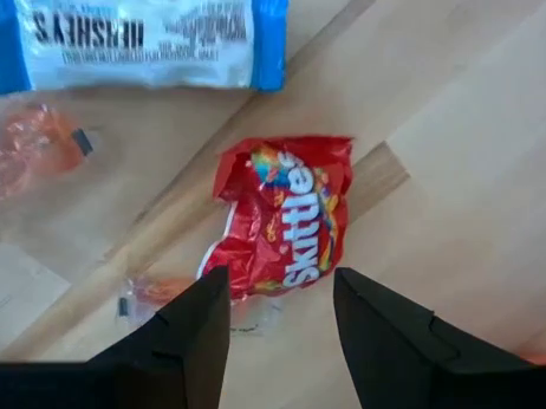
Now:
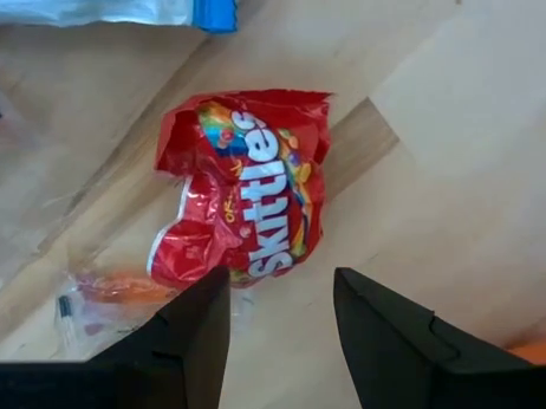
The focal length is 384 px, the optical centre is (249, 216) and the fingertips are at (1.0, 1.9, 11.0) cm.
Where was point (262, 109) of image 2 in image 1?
[300, 150]
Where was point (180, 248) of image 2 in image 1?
[226, 261]
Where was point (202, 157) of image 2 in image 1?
[250, 188]
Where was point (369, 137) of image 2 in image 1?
[383, 173]
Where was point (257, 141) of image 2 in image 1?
[297, 177]
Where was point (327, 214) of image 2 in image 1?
[348, 236]
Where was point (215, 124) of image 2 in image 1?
[265, 163]
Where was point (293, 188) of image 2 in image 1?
[324, 215]
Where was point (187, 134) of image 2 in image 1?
[241, 169]
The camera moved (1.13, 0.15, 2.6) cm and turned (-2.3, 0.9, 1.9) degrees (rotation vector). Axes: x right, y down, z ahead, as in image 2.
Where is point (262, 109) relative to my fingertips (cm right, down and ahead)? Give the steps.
Match in image 1: (300, 150)
Lens distortion: small
Without the rotation = (300, 150) rotated by (2.3, -0.9, -1.9) degrees = (292, 133)
Shift in x = 292 − 262 = 30 px
Pixels from centre = 292 − 249 = 43 px
Depth = (focal length × move right − pixels from centre × move ahead) ÷ shift = (384 × 1.13 − 43 × 2.6) ÷ 30 = (433.92 − 111.8) ÷ 30 = 322.12 ÷ 30 = 10.7 cm
Right of the camera = (x − centre x) × depth ÷ focal length = (262 − 249) × 10.7 ÷ 384 = 0.4 cm
Down from the camera = (y − centre y) × depth ÷ focal length = (109 − 216) × 10.7 ÷ 384 = -3.0 cm
Offset = (right, down, depth) − fingertips = (0.4, -3.0, 10.7) − (1.0, 1.9, 11.0) = (-0.6, -4.9, -0.3) cm
Would closing now pinch that exact spot? no
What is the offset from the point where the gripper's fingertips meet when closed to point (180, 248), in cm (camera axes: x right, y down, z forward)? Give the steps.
Match in image 1: (226, 261)
Lens distortion: small
Without the rotation = (226, 261) rotated by (2.3, -0.9, -1.9) degrees = (221, 246)
Shift in x = 221 − 180 = 41 px
Pixels from centre = 221 − 249 = -28 px
Depth = (focal length × move right − pixels from centre × move ahead) ÷ shift = (384 × 1.13 − (-28) × 2.6) ÷ 41 = (433.92 − (-72.8)) ÷ 41 = 506.72 ÷ 41 = 12.4 cm
Right of the camera = (x − centre x) × depth ÷ focal length = (180 − 249) × 12.4 ÷ 384 = -2.2 cm
Down from the camera = (y − centre y) × depth ÷ focal length = (248 − 216) × 12.4 ÷ 384 = 1.0 cm
Offset = (right, down, depth) − fingertips = (-2.2, 1.0, 12.4) − (1.0, 1.9, 11.0) = (-3.2, -0.9, 1.4) cm
Would closing now pinch that exact spot? no
